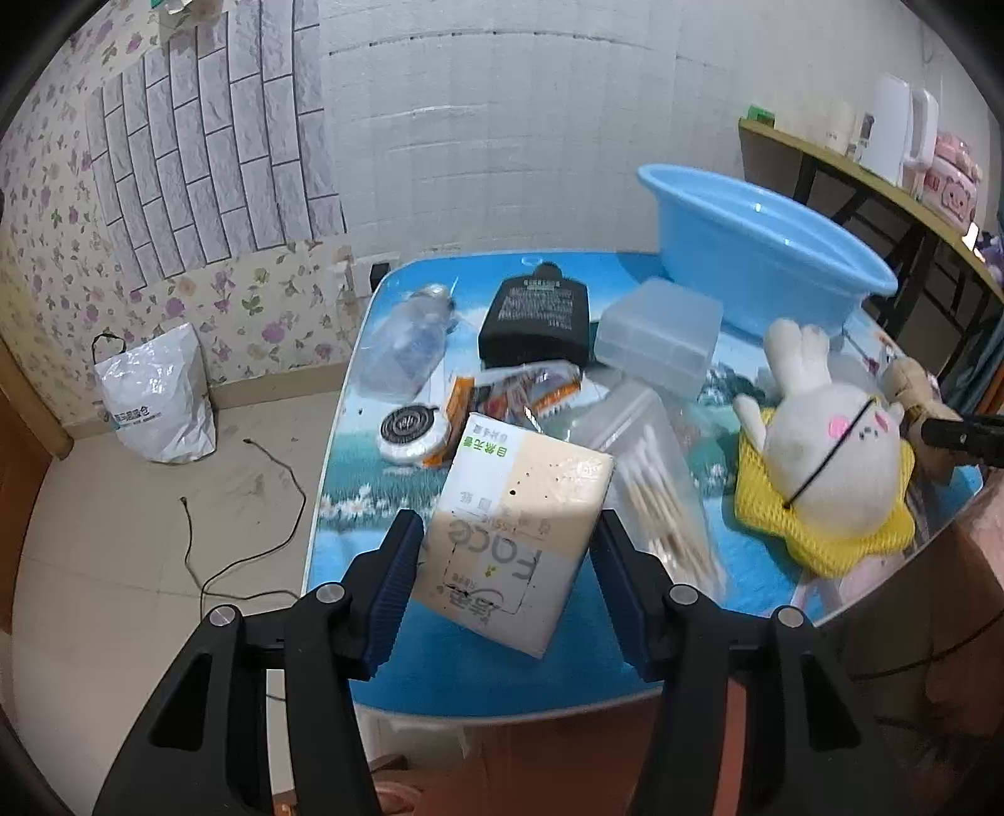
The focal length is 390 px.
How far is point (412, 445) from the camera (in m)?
0.178
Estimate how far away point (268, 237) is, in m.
0.651
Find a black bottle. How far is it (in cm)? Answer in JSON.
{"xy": [538, 316], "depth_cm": 21.0}
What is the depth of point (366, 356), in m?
0.194
